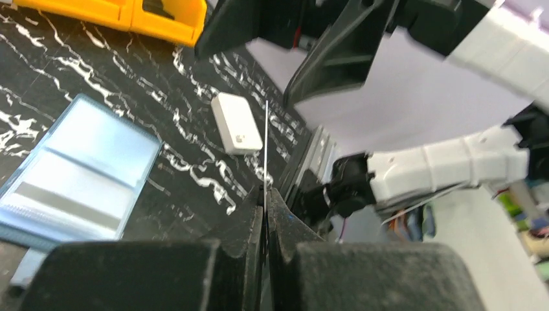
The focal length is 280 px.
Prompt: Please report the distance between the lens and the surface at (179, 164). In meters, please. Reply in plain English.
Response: The camera's distance to the surface at (179, 164) comes out to 0.375 m.

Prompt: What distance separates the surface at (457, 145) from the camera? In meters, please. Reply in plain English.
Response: The surface at (457, 145) appears at a camera distance of 0.396 m.

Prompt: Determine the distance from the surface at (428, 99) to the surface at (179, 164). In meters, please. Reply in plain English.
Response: The surface at (428, 99) and the surface at (179, 164) sit about 0.564 m from each other.

